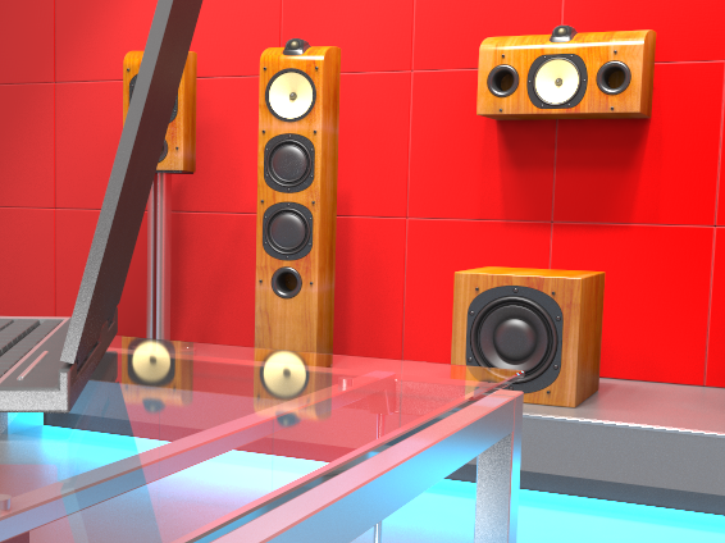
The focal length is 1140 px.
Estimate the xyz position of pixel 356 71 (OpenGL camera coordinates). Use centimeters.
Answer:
(-2, 70, -402)

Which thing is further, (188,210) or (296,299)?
(188,210)

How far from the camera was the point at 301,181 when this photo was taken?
352 cm

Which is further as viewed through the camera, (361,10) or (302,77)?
(361,10)

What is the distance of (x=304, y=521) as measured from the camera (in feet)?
1.53

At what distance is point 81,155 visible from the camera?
4.47m

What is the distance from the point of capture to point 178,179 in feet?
14.1

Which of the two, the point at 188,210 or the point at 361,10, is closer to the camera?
the point at 361,10

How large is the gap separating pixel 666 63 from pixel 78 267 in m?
2.33

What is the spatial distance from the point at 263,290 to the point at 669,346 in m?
1.30

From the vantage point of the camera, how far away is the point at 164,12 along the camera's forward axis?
56 cm

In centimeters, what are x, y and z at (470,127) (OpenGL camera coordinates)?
(36, 48, -388)

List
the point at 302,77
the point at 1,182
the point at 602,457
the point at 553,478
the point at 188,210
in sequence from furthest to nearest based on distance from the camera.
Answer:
1. the point at 1,182
2. the point at 188,210
3. the point at 302,77
4. the point at 553,478
5. the point at 602,457

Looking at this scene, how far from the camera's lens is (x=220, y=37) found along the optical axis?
4.21 metres

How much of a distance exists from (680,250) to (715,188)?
21 centimetres

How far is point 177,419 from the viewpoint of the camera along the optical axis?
0.59 m

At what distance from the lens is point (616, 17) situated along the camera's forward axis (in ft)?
12.1

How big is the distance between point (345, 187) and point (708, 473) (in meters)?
1.70

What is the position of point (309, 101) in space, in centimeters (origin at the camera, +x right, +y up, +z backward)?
(-16, 52, -351)

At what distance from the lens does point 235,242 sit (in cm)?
423

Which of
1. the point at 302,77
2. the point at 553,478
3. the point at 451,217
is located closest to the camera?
the point at 553,478

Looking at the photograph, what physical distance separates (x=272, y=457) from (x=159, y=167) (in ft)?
10.8

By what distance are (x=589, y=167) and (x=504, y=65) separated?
44 centimetres
